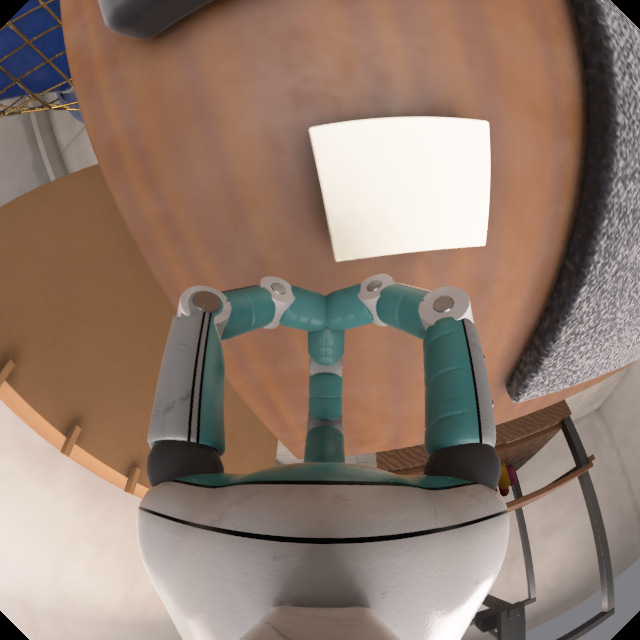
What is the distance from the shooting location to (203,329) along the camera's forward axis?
0.070 metres

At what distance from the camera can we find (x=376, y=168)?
11.6 cm

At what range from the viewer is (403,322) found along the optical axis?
0.089 metres

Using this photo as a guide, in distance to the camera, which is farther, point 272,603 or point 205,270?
point 205,270

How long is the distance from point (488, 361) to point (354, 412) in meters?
0.177

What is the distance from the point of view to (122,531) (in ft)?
2.242

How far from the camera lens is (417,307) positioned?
8.3 cm

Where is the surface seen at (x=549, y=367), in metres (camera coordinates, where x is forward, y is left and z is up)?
(0.212, -0.262, -0.054)

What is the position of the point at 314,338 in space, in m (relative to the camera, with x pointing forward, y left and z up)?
(0.121, 0.003, -0.009)

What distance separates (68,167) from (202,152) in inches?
52.17

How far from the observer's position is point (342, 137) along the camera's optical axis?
0.106 metres

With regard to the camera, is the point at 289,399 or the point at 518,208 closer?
the point at 518,208

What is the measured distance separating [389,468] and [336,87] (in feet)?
5.368

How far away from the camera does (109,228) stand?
1.357 ft

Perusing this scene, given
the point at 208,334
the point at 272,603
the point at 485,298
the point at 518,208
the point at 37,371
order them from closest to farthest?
the point at 272,603 → the point at 208,334 → the point at 518,208 → the point at 485,298 → the point at 37,371

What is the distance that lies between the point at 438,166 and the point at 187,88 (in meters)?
0.160

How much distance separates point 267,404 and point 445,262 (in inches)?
10.03

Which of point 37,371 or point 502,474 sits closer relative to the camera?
point 37,371

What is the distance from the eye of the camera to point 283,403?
0.306 metres

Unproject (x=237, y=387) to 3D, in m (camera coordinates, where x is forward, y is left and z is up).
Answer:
(0.288, 0.097, -0.079)

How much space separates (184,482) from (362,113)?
18.0 cm

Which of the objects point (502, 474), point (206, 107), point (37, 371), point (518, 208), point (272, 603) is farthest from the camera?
point (502, 474)

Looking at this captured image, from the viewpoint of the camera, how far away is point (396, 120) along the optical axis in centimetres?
9.9
